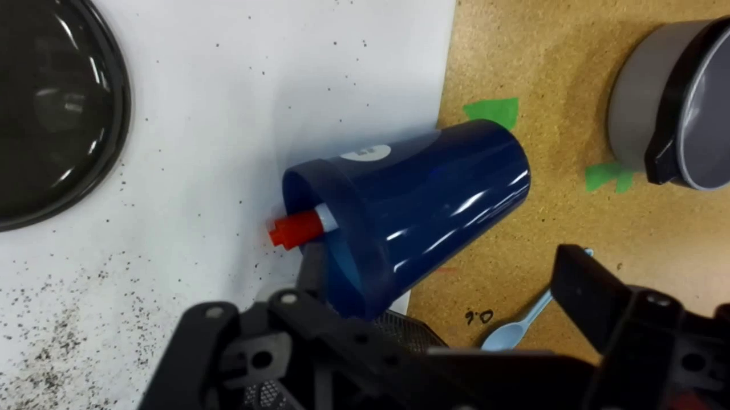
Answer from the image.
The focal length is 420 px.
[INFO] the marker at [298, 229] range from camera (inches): 8.5
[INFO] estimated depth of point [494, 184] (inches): 8.5
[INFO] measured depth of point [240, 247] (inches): 9.1
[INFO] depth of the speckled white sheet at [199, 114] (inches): 7.9
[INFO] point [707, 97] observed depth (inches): 13.9
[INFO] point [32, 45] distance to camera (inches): 6.3
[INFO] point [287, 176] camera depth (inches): 8.0
